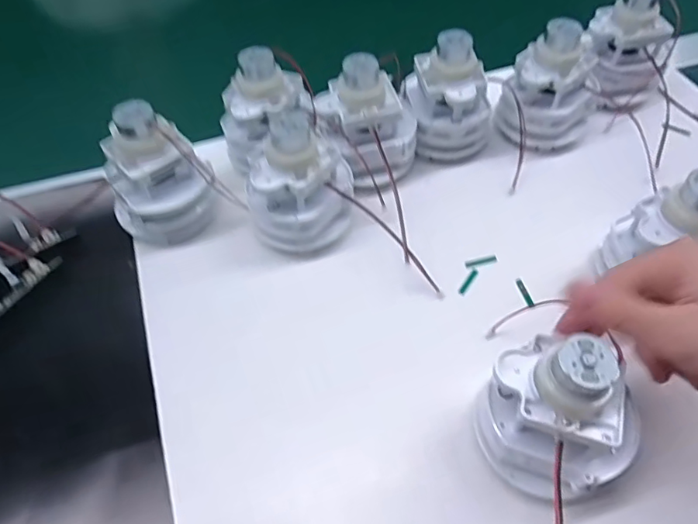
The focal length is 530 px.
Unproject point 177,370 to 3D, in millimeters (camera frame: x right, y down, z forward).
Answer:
(-100, 63, 308)

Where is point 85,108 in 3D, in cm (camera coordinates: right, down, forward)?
(-82.4, -48.2, 164.6)

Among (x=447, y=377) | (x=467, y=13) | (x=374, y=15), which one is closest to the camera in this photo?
(x=447, y=377)

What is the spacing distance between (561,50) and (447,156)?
10.5 centimetres

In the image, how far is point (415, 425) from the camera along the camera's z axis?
0.290 m

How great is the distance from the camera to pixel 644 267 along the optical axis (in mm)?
248

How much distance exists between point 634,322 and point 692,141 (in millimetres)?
268

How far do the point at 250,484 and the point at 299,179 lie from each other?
173 millimetres

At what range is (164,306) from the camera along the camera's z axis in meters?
0.332

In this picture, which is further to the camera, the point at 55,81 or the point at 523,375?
the point at 55,81

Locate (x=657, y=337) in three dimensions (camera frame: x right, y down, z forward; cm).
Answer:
(12.8, 3.1, 21.9)

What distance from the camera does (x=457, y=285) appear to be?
339 mm

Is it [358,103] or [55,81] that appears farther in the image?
[55,81]

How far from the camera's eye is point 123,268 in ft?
1.151

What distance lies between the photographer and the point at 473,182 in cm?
38.9

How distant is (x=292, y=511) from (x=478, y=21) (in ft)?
3.378

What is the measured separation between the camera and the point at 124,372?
0.304 metres

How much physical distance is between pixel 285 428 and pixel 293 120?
6.94 inches

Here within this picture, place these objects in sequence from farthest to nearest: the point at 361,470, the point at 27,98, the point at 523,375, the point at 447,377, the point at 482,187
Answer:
the point at 27,98
the point at 482,187
the point at 447,377
the point at 361,470
the point at 523,375

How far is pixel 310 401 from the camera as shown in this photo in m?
0.302

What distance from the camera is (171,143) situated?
0.327m

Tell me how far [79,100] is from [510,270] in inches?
65.20

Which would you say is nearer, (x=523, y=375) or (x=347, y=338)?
(x=523, y=375)
